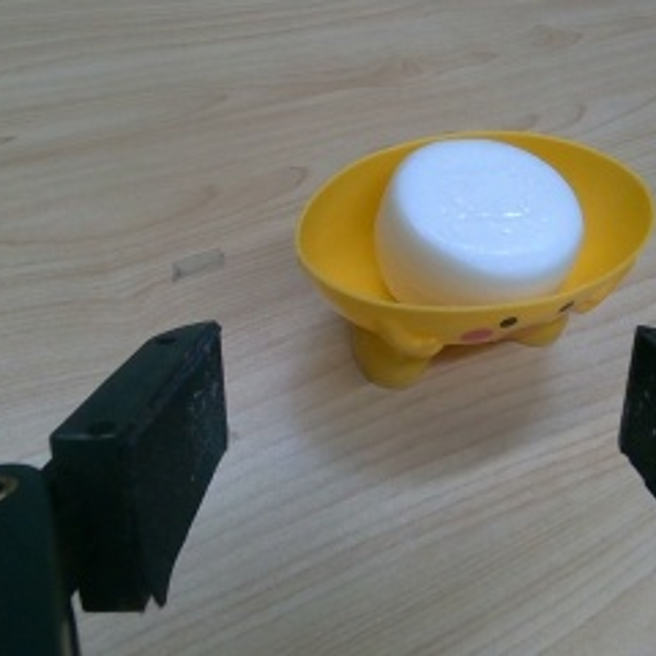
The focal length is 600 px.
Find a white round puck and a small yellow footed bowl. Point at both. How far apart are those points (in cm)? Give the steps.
White round puck: pixel (479, 217), depth ≈ 18.1 cm
Small yellow footed bowl: pixel (608, 228), depth ≈ 21.3 cm
Gap across the image ≈ 5.2 cm
Depth gap = 21.3 - 18.1 = 3.2 cm
Straight-line distance = √(gap across the image² + depth gap²) = √(5.2² + 3.2²) = 6.1 cm
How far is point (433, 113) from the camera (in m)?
0.31
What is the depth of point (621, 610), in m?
0.18
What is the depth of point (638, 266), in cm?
26.6
